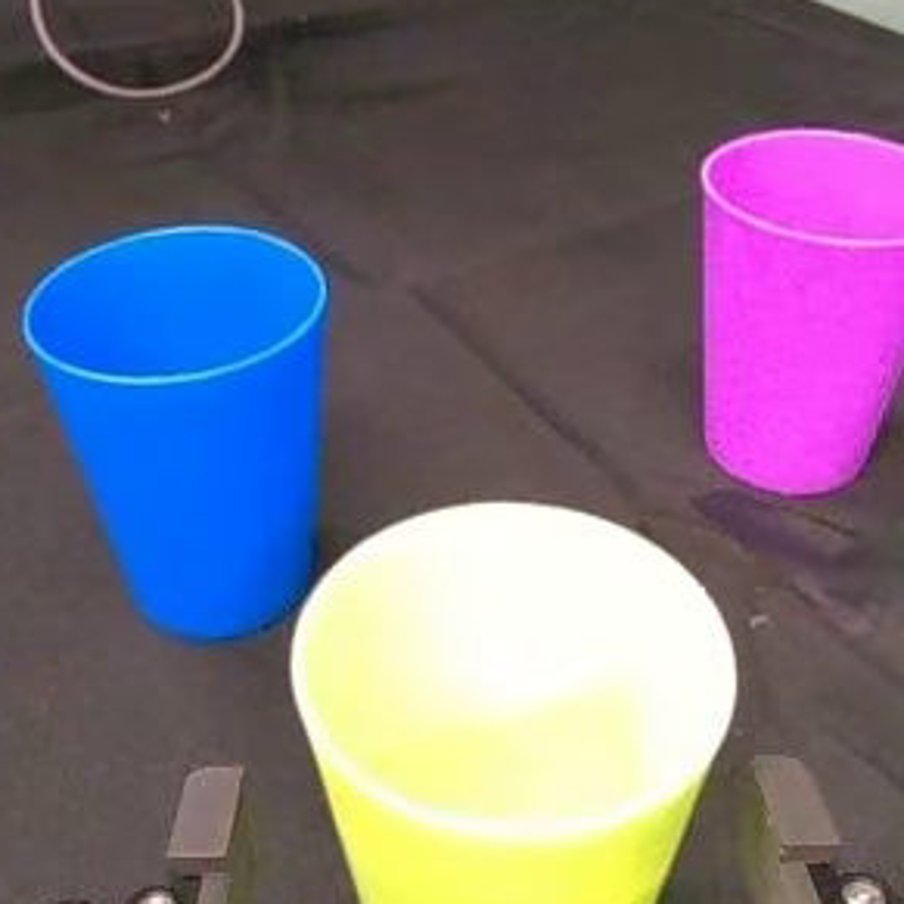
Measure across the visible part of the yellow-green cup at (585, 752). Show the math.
Actual span ≈ 5.7 cm
Edge pixels: (339, 830), (733, 706)
Span in the image = √((733 - 339)² + (830 - 706)²) = 413 px
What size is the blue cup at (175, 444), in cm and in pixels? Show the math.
Actual span ≈ 9.5 cm
Edge pixels: (175, 228), (175, 632)
Span in the image = 632 - 228 = 404 px
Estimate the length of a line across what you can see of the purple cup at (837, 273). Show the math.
Actual span ≈ 9.5 cm
Edge pixels: (837, 132), (837, 489)
Span in the image = 489 - 132 = 357 px
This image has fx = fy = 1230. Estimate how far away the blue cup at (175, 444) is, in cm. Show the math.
Depth = focal length × actual span / span in the image = 1230 × 9.5 / 404 = 28.9 cm
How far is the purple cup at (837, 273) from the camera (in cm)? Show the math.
Depth = focal length × actual span / span in the image = 1230 × 9.5 / 357 = 32.7 cm
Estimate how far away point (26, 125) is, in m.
0.544
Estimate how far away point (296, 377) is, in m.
0.252
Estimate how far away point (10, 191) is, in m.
0.491
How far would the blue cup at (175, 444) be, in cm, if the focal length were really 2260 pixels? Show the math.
Depth = focal length × actual span / span in the image = 2260 × 9.5 / 404 = 53.1 cm
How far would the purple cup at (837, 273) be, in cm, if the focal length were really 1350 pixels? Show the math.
Depth = focal length × actual span / span in the image = 1350 × 9.5 / 357 = 35.9 cm
